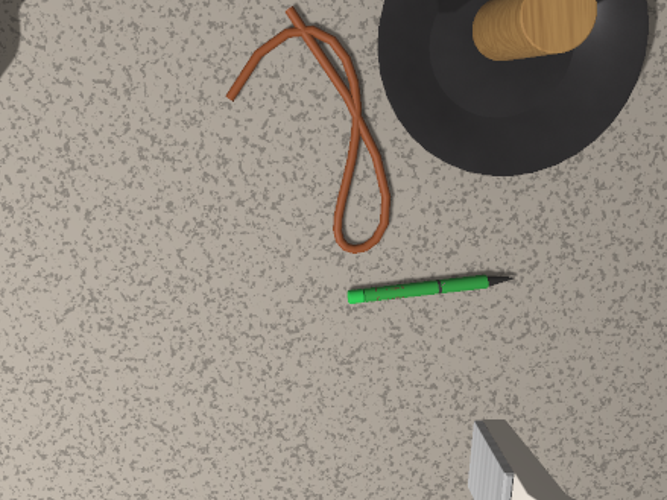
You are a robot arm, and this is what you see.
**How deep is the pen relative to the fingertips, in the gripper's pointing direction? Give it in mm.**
242 mm in the pointing direction.

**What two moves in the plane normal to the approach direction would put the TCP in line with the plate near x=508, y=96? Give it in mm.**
Jog 152 mm right and 71 mm up.

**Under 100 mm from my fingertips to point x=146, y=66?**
No.

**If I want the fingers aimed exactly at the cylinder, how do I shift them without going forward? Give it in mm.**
136 mm right and 110 mm up, then it's aligned.

